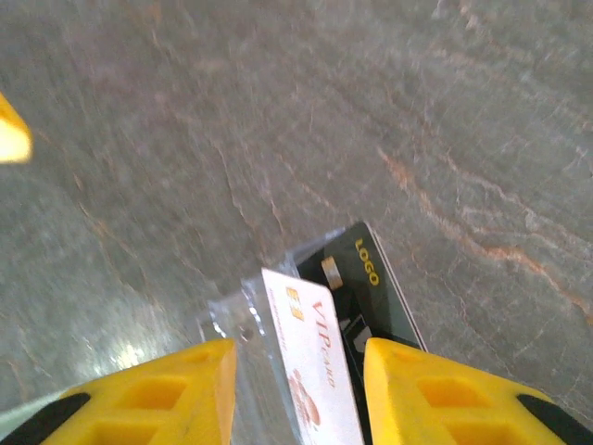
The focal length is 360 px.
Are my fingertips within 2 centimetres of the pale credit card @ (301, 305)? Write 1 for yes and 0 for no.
0
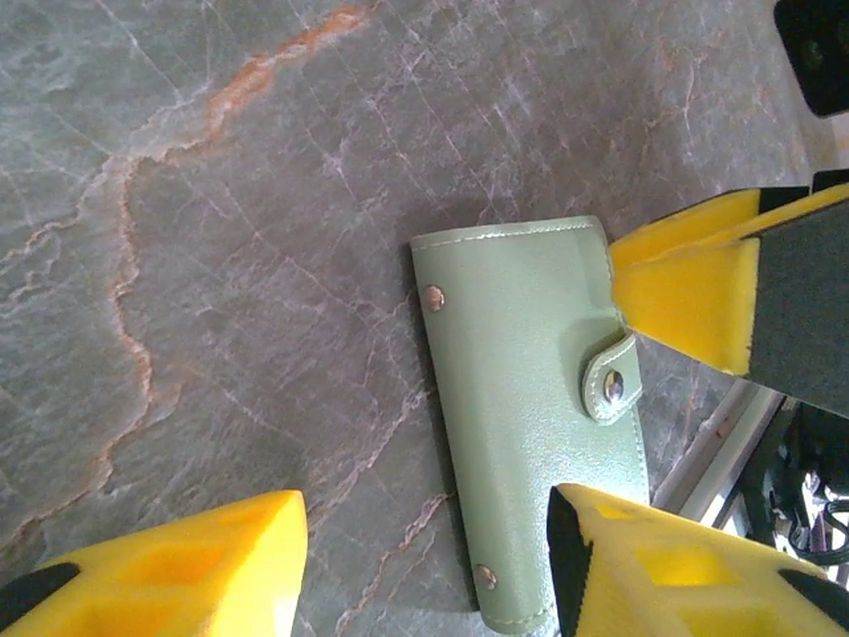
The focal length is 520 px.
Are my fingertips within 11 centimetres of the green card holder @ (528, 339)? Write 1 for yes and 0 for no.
1
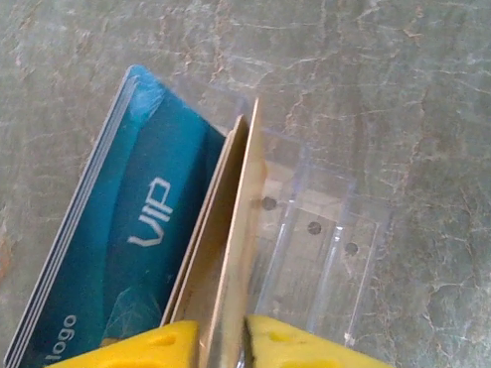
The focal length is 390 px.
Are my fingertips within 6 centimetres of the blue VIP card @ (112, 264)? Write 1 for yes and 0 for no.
1
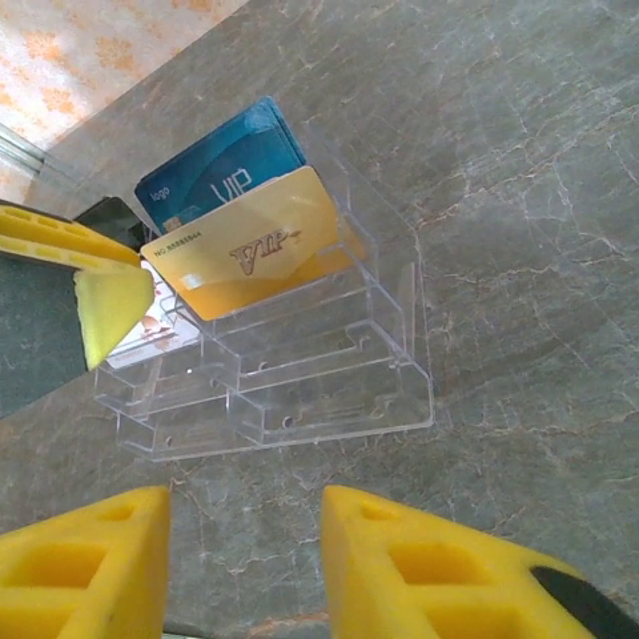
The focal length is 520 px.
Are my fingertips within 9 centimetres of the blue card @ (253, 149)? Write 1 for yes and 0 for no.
0
